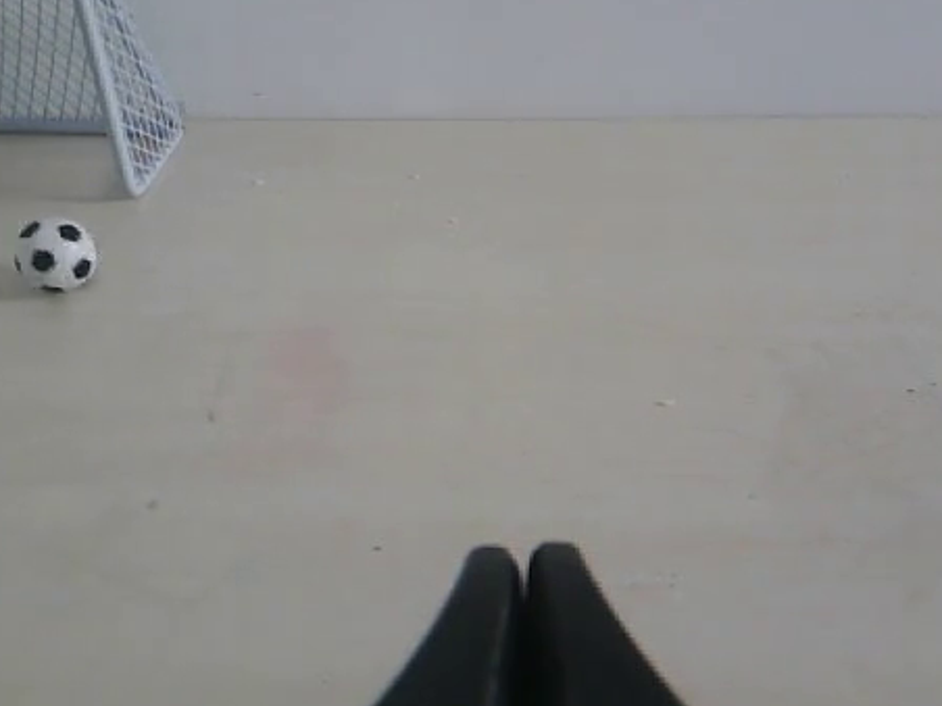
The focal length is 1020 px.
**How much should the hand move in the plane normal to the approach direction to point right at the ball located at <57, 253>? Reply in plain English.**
The sideways and vertical offset from the gripper's axis to the ball located at <57, 253> is 21.7 centimetres left and 5.6 centimetres down.

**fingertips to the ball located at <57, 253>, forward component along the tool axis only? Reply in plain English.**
In the gripper's forward direction, the gap from the tips to the ball located at <57, 253> measures 36.9 centimetres.

